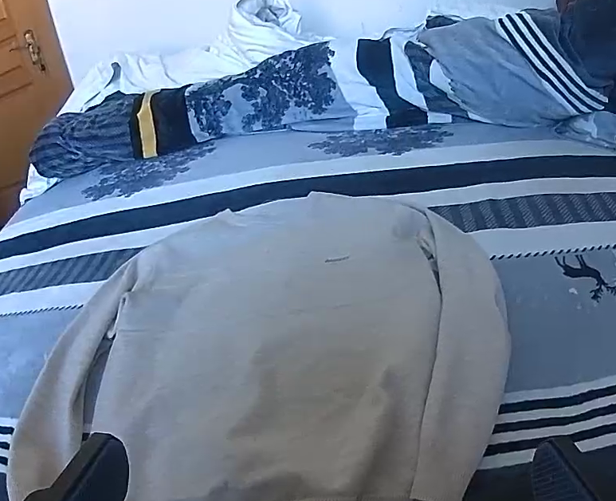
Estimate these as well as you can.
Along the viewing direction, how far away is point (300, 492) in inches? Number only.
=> 16.0
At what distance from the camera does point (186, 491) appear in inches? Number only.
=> 17.1
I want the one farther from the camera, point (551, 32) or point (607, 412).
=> point (551, 32)
